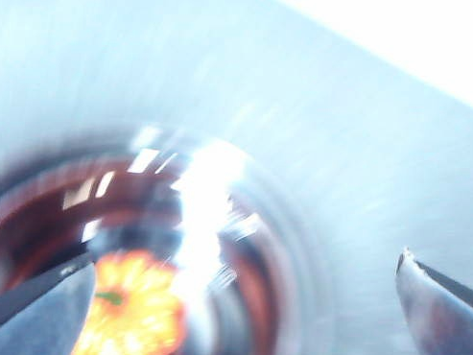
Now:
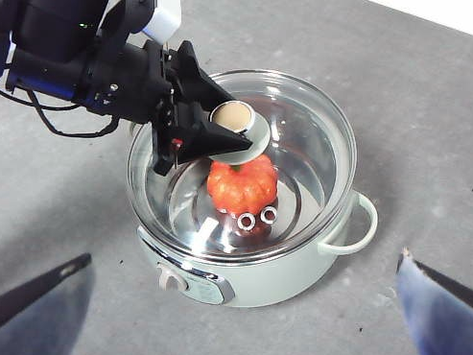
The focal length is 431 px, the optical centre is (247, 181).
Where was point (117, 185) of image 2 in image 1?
out of view
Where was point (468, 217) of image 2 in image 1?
hidden
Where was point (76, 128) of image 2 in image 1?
out of view
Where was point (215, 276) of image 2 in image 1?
out of view
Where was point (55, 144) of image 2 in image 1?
out of view
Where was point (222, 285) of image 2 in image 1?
out of view
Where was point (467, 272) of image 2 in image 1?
out of view
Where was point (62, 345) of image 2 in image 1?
on the gripper
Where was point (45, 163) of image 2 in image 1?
out of view
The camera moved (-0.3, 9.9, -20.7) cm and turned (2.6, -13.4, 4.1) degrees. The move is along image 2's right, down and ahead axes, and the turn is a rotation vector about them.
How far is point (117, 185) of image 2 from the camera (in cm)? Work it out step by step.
Same point in image 1: out of view, so can't triangulate
Depth ~ 62.2 cm
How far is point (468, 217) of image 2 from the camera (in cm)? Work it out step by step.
Same point in image 1: hidden, so can't triangulate
Depth ~ 54.4 cm
